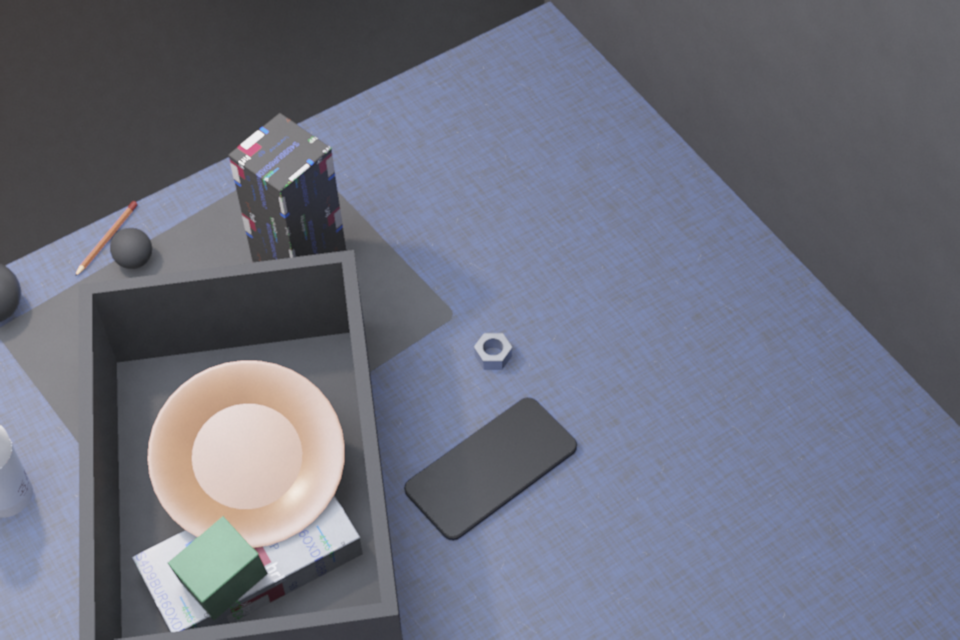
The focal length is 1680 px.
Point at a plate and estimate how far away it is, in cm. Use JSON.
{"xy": [246, 451], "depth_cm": 154.1}
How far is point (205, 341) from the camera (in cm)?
165.7
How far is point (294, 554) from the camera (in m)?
1.500
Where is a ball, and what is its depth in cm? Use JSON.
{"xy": [131, 248], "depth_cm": 170.3}
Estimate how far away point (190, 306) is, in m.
1.607
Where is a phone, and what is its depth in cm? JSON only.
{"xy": [490, 468], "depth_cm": 158.0}
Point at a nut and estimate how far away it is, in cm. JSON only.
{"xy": [493, 343], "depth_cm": 166.2}
